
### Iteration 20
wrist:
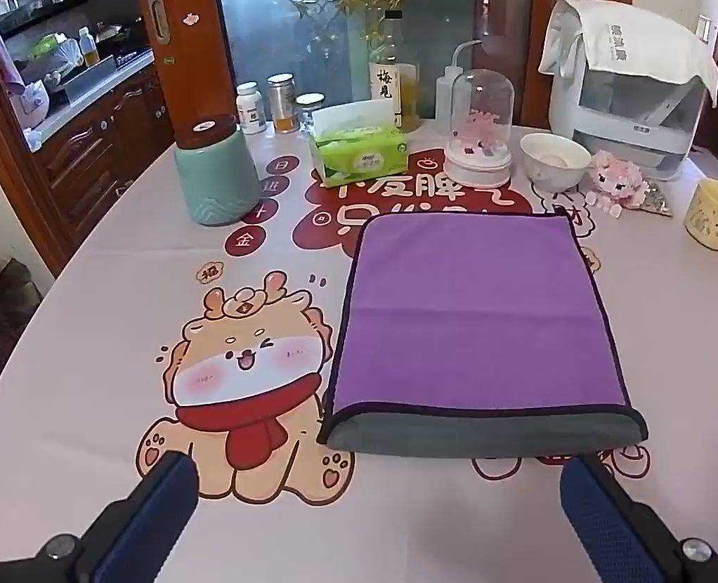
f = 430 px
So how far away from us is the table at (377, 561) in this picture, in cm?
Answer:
27.9 cm
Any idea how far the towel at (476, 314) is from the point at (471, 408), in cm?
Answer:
11.8 cm
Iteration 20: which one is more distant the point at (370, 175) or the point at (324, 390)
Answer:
the point at (370, 175)

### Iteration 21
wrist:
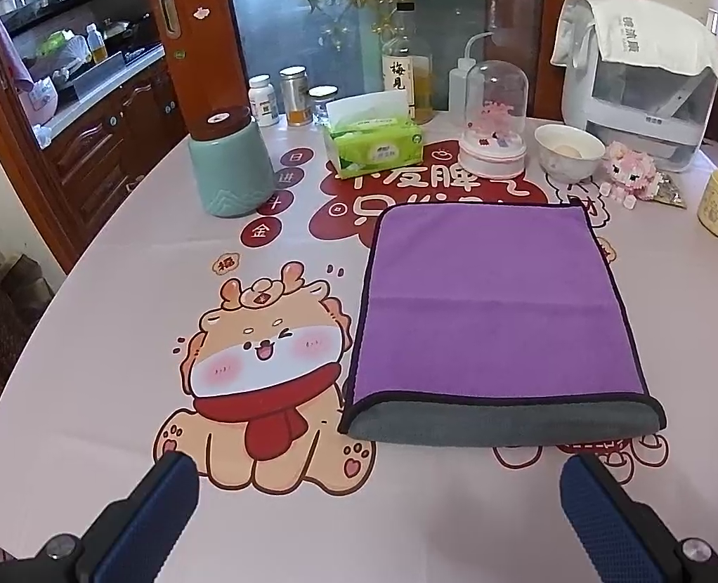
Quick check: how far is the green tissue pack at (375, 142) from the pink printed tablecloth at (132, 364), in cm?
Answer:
43.3 cm
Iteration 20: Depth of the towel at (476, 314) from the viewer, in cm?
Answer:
43.8 cm

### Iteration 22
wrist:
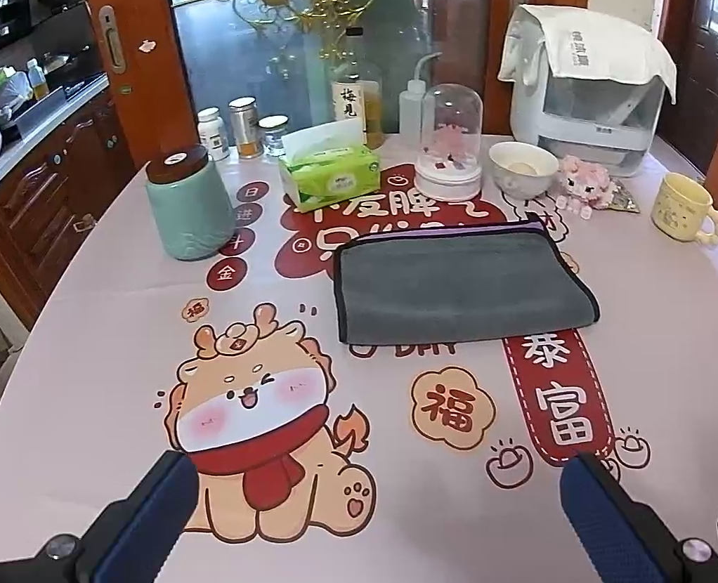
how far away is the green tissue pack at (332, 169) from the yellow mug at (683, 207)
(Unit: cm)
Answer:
53.9 cm
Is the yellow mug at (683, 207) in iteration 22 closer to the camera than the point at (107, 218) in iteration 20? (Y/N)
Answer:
Y
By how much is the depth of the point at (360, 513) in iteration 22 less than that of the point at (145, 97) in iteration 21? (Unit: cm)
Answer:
131.5 cm
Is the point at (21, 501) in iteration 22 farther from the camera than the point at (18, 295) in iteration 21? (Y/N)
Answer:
N
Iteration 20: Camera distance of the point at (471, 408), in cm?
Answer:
35.2 cm
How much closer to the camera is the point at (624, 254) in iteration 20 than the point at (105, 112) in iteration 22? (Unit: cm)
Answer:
114.0 cm
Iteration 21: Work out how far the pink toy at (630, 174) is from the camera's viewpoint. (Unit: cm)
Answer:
52.2 cm
